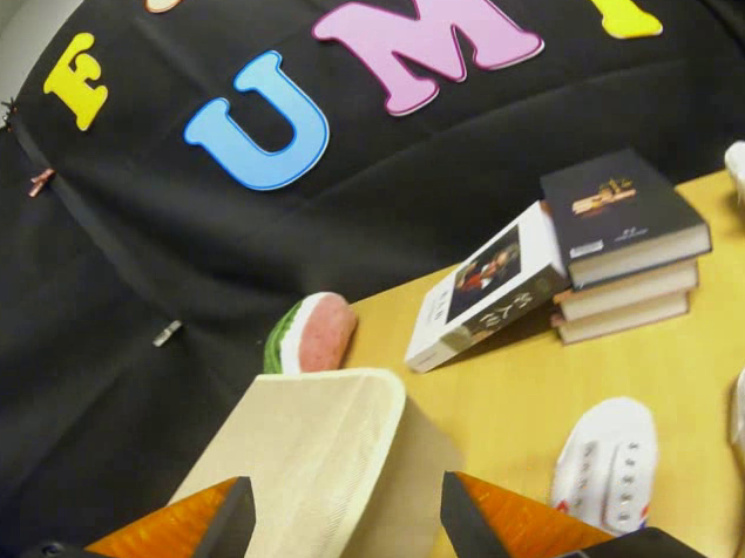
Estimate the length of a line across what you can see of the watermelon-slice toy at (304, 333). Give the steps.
Physical size ≈ 15.4 cm
Edges: (270, 333), (353, 333)
Size in the image = 353 - 270 = 83 px
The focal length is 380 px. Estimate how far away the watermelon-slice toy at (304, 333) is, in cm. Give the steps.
Depth = focal length · physical size / size in the image = 380 · 15.4 / 83 = 70.5 cm
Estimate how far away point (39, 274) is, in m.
0.862
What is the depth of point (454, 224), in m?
0.764
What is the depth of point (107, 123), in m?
0.743
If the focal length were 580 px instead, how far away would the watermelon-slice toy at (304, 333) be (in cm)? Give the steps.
Depth = focal length · physical size / size in the image = 580 · 15.4 / 83 = 107.6 cm
